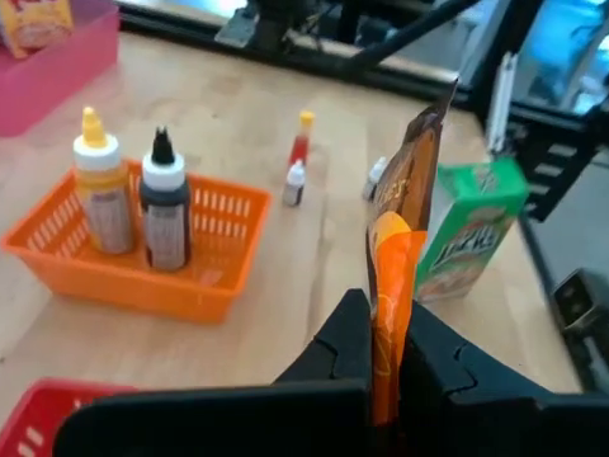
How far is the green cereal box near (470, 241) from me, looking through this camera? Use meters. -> Somewhere near 0.313 m.
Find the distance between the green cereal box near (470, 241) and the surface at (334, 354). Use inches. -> I get 10.8 in.
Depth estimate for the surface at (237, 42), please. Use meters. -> Roughly 0.661 m.
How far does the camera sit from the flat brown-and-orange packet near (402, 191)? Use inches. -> It's 4.0 in away.
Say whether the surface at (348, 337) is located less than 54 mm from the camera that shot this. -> no
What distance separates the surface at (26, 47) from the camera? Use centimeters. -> I'd estimate 53.8 cm.
